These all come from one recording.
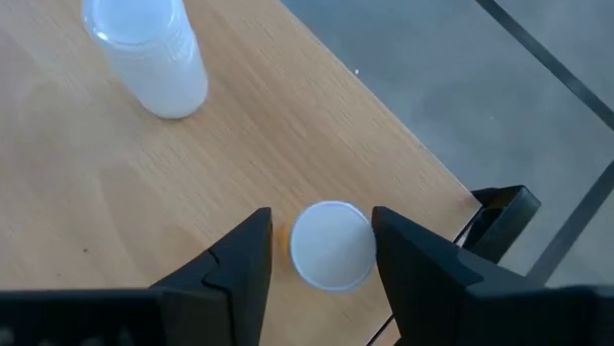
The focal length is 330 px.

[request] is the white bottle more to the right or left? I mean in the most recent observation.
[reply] left
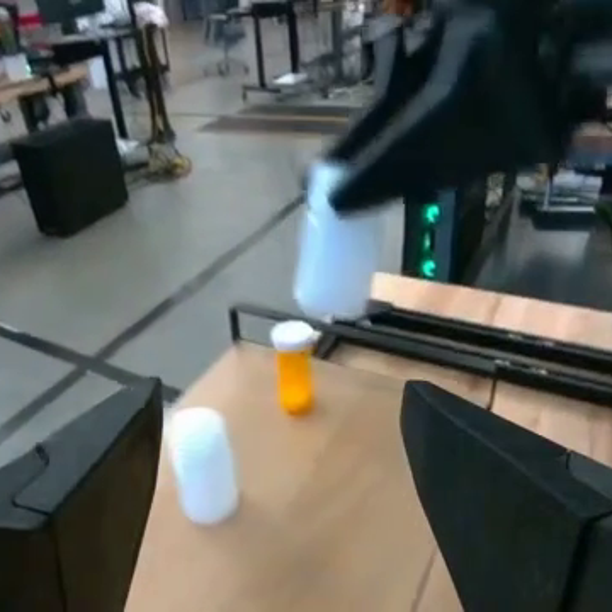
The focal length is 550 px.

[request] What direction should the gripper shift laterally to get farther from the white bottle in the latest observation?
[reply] right
